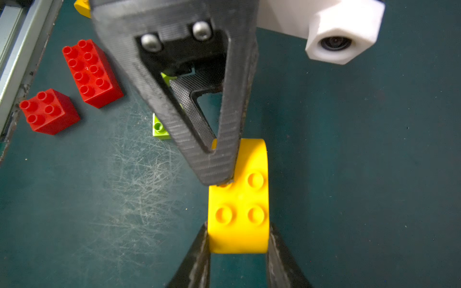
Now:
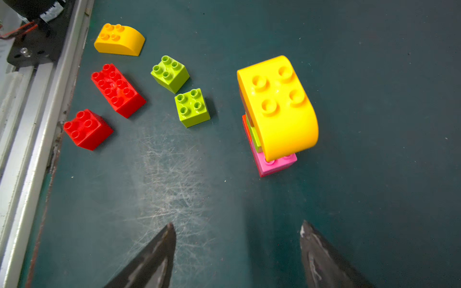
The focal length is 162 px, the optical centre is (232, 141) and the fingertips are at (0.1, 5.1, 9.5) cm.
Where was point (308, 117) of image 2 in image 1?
[261, 235]
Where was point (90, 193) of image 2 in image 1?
[43, 182]
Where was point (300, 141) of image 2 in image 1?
[250, 247]
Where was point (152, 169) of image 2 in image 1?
[115, 175]
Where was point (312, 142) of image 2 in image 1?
[261, 249]
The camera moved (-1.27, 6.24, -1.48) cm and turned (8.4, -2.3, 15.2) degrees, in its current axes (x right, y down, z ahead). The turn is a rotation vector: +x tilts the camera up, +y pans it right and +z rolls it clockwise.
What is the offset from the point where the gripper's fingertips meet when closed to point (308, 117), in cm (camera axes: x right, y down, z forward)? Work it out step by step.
In image 1: (261, 235)
Lens distortion: small
With the camera's turn undone = (261, 235) rotated by (-8.4, 2.3, -15.2) degrees = (301, 257)
Disparity in y = 257 − 117 = 140 px
Pixels from centre = 257 − 141 = 116 px
Depth = (focal length × move down − pixels from centre × move ahead) / disparity = (162 × 6.24 − 116 × (-1.48)) / 140 = (1010.88 − (-171.68)) / 140 = 1182.56 / 140 = 8.4 cm
Right of the camera = (x − centre x) × depth / focal length = (308 − 232) × 8.4 / 162 = 3.9 cm
Down from the camera = (y − centre y) × depth / focal length = (117 − 141) × 8.4 / 162 = -1.2 cm
Offset = (right, down, depth) − fingertips = (3.9, -1.2, 8.4) − (0.1, 5.1, 9.5) = (3.8, -6.3, -1.1) cm
Between the fingers? no
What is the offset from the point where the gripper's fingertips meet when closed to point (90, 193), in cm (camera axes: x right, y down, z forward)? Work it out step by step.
In image 1: (43, 182)
Lens distortion: small
With the camera's turn undone = (43, 182) rotated by (-8.4, 2.3, -15.2) degrees = (66, 256)
Disparity in y = 256 − 193 = 63 px
Pixels from centre = 256 − 141 = 115 px
Depth = (focal length × move down − pixels from centre × move ahead) / disparity = (162 × 6.24 − 115 × (-1.48)) / 63 = (1010.88 − (-170.2)) / 63 = 1181.08 / 63 = 18.7 cm
Right of the camera ≈ -16.6 cm
Down from the camera ≈ 5.6 cm
Offset = (right, down, depth) − fingertips = (-16.6, 5.6, 18.7) − (0.1, 5.1, 9.5) = (-16.7, 0.5, 9.2) cm
Between the fingers? no
